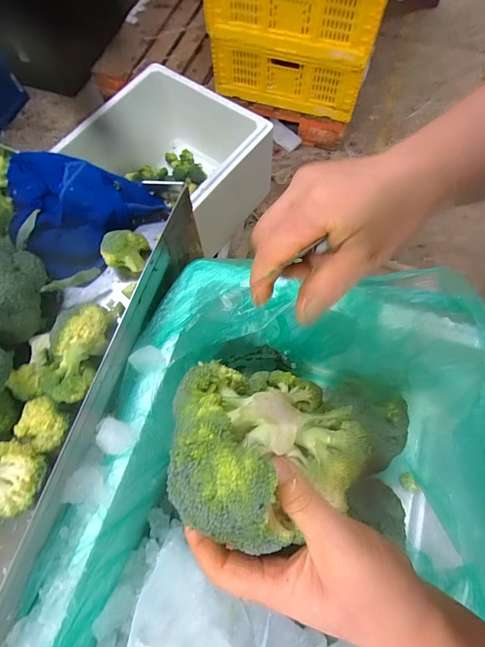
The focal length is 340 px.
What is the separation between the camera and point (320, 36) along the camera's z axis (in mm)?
1321

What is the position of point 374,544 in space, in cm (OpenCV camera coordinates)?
(7.5, 12.5, 18.9)

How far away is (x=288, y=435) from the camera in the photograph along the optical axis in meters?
0.211

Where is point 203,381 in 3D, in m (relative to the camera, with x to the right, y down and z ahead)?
(-0.025, 0.039, 0.226)

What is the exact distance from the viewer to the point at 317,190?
186 millimetres

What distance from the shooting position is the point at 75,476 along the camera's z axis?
0.309m

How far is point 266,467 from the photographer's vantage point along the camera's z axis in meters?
0.171

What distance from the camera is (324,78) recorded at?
56.01 inches

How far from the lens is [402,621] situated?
17.4cm

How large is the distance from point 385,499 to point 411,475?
115mm

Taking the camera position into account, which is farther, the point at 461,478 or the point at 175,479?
the point at 461,478

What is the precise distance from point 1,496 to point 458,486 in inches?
18.70

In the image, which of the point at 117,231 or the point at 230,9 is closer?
the point at 117,231

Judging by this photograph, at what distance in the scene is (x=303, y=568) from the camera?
0.188 meters

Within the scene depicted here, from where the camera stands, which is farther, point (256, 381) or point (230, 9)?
point (230, 9)

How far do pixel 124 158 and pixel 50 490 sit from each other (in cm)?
121.8

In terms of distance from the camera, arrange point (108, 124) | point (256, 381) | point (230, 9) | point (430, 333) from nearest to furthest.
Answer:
point (256, 381) < point (430, 333) < point (108, 124) < point (230, 9)

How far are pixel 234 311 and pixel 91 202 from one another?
203 mm

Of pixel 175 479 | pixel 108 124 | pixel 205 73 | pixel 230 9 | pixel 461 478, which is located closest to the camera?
pixel 175 479

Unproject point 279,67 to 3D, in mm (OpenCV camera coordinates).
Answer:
(161, -1112, 1461)

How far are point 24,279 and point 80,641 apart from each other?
0.347m

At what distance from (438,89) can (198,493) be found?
2.644 m

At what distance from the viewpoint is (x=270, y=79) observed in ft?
5.011
